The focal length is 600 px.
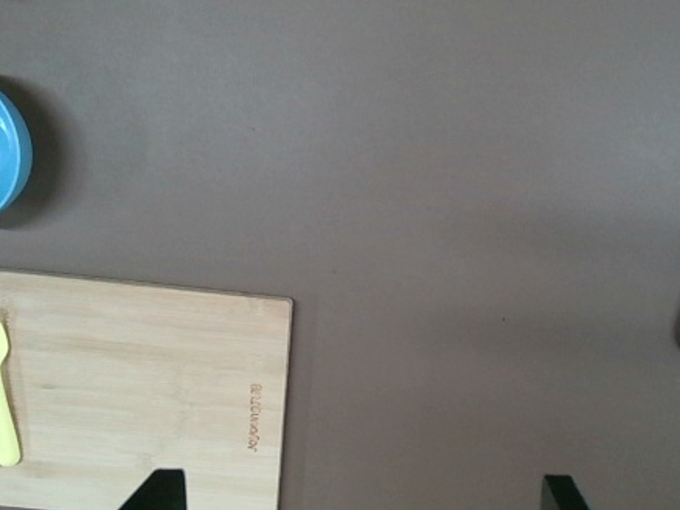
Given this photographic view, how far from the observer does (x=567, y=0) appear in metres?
0.517

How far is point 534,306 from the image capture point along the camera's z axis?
559 mm

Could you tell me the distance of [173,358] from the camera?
0.579 metres

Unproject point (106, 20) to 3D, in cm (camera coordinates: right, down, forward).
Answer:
(-20.0, -20.2, 54.9)

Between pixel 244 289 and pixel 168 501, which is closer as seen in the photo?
pixel 168 501

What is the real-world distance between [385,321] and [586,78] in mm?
288

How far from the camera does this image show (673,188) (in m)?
0.534

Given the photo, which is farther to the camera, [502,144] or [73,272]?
[73,272]

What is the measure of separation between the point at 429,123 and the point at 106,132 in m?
0.288

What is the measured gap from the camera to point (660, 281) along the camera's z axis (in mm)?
548

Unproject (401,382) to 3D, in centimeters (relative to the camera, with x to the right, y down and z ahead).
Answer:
(6.0, 12.4, 57.9)

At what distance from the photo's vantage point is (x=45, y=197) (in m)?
0.576

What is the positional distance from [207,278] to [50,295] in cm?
14.2

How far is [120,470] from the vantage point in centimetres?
60.1

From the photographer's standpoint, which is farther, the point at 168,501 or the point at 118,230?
the point at 118,230

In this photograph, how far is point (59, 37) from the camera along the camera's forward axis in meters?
0.553

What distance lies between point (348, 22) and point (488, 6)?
0.403 ft

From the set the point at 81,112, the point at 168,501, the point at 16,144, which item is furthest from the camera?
the point at 81,112

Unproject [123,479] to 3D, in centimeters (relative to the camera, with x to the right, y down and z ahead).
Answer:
(-21.1, 22.1, 60.3)

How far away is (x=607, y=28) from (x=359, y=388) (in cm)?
40.2

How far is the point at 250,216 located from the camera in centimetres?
56.5

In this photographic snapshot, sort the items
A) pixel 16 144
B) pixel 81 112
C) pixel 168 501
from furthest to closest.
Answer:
pixel 81 112, pixel 16 144, pixel 168 501

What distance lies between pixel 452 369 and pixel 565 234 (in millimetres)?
168
